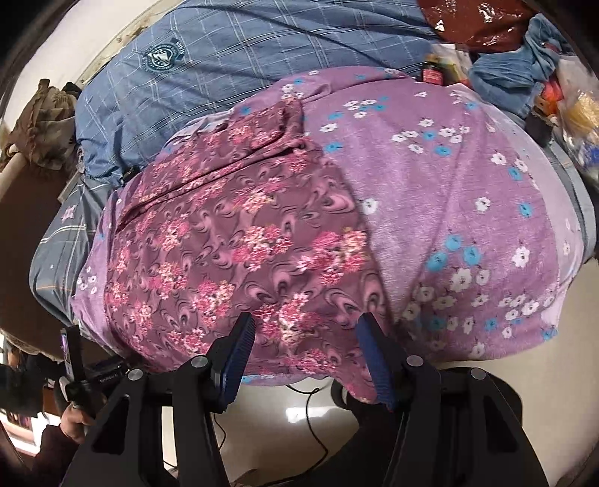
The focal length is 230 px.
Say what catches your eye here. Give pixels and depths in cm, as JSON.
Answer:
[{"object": "lilac flowered blanket", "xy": [467, 210], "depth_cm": 18.3}, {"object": "small floral garment", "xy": [239, 240], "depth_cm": 25.5}]

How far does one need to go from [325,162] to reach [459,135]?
0.189 meters

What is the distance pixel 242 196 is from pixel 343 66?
429mm

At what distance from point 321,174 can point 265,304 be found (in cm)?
15.8

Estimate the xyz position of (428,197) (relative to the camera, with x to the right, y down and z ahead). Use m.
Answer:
(0.127, -0.059, 0.204)

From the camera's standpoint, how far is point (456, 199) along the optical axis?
0.627 ft

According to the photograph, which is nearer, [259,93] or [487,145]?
[487,145]

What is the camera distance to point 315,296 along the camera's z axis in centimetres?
20.6

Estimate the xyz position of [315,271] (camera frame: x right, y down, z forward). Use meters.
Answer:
(0.011, 0.014, 0.209)

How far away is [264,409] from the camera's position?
0.565m

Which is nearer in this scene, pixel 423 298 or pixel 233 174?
pixel 423 298

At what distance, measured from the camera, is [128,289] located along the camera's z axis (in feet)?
0.967

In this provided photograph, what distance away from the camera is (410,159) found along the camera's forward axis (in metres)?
0.231

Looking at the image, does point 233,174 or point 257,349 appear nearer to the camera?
point 257,349

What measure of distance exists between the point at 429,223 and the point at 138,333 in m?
0.412

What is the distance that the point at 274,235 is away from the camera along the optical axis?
0.238 m

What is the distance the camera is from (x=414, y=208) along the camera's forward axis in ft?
0.677

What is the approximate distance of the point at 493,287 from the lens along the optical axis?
162 mm
